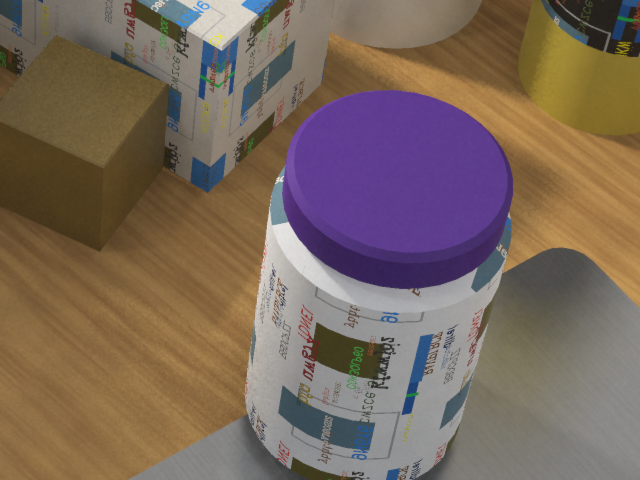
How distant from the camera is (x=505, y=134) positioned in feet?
2.431

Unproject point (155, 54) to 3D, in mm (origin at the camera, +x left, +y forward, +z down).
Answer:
(53, 677, -60)

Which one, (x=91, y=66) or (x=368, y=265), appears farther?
(x=91, y=66)

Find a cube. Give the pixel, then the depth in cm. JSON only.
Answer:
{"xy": [80, 141], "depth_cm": 66.0}

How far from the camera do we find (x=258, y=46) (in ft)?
2.226

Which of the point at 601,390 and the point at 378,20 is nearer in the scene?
the point at 601,390

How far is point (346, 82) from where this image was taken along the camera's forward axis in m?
0.749

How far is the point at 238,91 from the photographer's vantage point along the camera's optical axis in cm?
68.4

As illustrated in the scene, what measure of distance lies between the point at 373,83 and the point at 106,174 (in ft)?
0.426

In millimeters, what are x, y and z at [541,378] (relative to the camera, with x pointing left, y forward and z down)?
(-71, 674, 45)

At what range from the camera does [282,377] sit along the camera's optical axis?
607mm

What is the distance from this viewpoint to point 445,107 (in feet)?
1.924

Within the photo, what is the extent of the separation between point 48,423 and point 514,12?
0.827ft

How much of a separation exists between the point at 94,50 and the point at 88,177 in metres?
0.055

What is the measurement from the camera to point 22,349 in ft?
2.163

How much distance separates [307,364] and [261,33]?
0.432ft

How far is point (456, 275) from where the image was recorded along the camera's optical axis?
0.562 meters

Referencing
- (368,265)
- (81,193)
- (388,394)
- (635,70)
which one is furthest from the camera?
(635,70)
